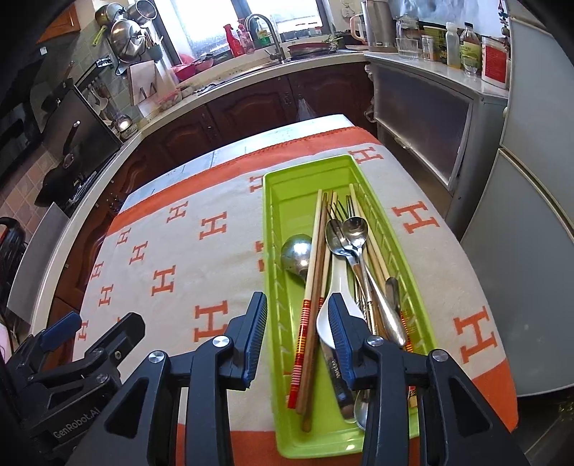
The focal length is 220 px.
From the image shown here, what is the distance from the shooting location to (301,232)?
10.25 inches

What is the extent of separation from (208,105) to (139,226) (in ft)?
2.227

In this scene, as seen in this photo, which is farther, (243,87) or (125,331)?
(243,87)

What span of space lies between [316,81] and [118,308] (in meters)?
1.025

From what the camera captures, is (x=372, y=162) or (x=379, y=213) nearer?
(x=379, y=213)

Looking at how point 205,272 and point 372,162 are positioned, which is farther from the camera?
point 372,162

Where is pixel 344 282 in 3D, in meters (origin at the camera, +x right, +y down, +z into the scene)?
(0.045, 0.034, 0.203)

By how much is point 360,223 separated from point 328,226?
0.034 metres

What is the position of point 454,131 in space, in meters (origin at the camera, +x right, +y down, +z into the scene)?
(0.425, -0.309, 0.418)

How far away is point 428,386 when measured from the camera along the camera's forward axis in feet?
0.198

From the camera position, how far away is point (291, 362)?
0.549ft

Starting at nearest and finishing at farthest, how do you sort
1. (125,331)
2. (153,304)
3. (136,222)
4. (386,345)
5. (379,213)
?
(386,345), (125,331), (379,213), (153,304), (136,222)

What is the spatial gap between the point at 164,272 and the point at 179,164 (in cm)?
88.6

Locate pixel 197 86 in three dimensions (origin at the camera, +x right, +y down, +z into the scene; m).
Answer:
(-0.636, -1.028, 1.026)

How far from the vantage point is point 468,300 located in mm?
163

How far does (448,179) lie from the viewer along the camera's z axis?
519 mm

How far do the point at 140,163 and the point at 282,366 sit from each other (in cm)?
102.9

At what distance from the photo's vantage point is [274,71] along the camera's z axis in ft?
2.268

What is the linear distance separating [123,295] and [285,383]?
1.033 feet

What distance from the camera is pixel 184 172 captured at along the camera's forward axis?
471mm

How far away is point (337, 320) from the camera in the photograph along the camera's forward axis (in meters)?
0.099

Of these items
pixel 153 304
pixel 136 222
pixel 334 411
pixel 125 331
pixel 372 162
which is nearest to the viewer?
pixel 125 331

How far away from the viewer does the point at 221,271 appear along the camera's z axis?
259mm
